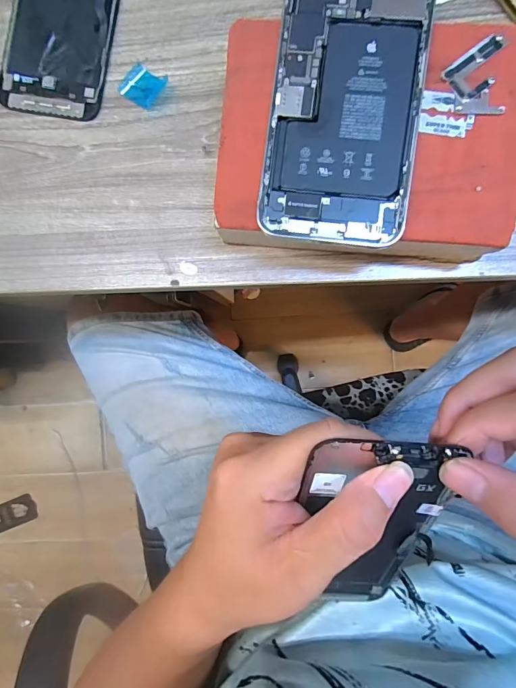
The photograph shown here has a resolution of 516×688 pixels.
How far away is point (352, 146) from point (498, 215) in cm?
8.5

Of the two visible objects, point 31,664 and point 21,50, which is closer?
point 21,50

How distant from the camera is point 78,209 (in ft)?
0.858

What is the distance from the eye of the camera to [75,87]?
258mm

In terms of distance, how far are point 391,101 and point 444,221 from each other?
6.8 centimetres

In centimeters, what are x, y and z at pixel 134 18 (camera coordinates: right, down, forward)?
(-8.3, -21.9, 25.6)

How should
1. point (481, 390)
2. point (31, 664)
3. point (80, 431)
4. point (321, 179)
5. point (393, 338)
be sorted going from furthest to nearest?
point (80, 431) → point (393, 338) → point (31, 664) → point (321, 179) → point (481, 390)

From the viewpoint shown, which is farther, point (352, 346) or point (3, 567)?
point (3, 567)

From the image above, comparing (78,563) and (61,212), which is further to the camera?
(78,563)

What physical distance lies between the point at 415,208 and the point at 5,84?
28.4 centimetres

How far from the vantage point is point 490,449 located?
18.9 cm

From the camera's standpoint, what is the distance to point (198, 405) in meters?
0.423

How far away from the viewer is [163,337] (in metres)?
0.457

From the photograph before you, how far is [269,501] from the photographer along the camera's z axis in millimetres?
170

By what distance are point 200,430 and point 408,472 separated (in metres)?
0.285

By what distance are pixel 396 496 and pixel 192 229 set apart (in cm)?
19.8

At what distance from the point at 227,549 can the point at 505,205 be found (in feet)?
0.725

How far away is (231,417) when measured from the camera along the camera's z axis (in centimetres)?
42.1

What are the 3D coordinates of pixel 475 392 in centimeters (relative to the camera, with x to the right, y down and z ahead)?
(10.1, 2.3, 17.7)

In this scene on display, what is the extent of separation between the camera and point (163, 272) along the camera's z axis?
0.257 m

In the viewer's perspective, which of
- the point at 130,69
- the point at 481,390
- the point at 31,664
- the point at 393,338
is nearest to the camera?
the point at 481,390

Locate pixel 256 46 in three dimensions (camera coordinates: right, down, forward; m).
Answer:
(-0.001, -0.163, 0.209)

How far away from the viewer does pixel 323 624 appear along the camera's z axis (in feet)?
0.855
